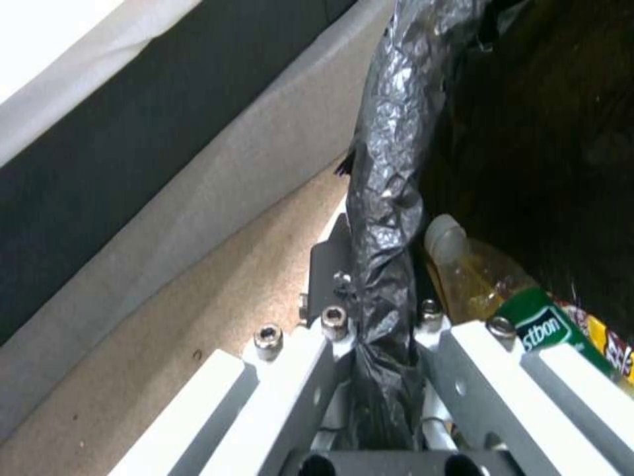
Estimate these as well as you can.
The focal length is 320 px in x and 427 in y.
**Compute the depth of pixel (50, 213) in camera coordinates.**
33.7 centimeters

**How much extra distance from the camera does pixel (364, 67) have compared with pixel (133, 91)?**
21.0 centimeters

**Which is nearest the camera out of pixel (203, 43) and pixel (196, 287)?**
Pixel (203, 43)

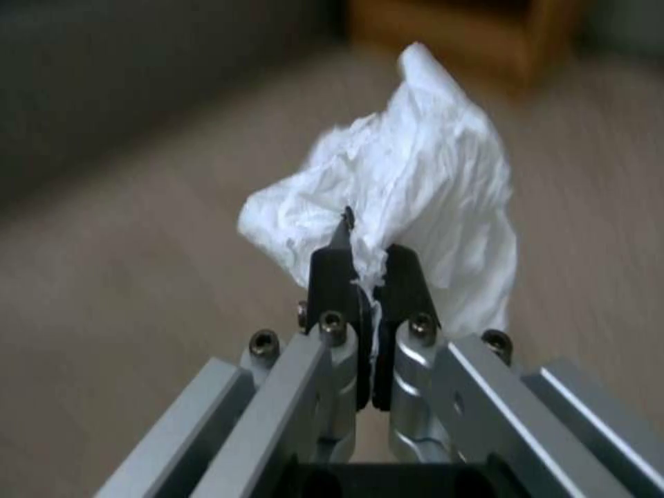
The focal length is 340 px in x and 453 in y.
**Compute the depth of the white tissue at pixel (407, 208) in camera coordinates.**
12.5 centimeters

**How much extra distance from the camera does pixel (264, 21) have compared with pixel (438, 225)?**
45.9 centimeters

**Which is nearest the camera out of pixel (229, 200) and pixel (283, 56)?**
Pixel (229, 200)

